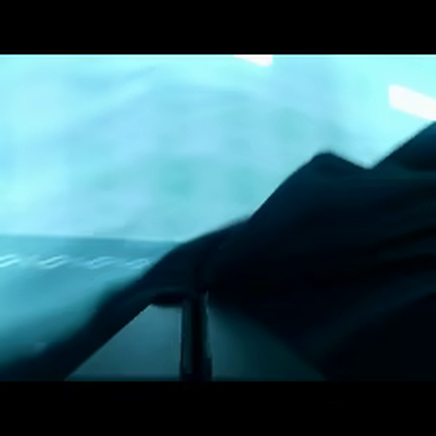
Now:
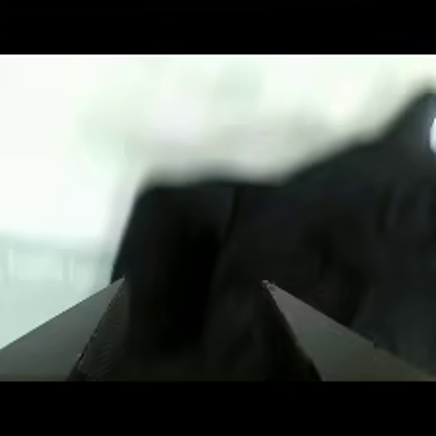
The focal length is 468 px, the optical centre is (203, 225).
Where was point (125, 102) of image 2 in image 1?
out of view
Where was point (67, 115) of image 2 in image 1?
out of view
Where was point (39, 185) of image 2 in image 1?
out of view
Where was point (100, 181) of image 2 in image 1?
out of view
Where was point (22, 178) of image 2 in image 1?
out of view
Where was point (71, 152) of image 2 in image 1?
out of view
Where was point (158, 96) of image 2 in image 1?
out of view
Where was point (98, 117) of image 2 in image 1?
out of view
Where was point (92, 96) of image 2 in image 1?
out of view
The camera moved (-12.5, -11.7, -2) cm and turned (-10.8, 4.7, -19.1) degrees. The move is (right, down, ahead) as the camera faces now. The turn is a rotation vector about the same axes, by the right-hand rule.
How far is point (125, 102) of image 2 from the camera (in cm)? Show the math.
Same point in image 1: out of view, so can't triangulate
Depth by eye: about 25.0 cm
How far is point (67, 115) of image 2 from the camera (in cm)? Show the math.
Same point in image 1: out of view, so can't triangulate
Depth by eye: about 23.1 cm
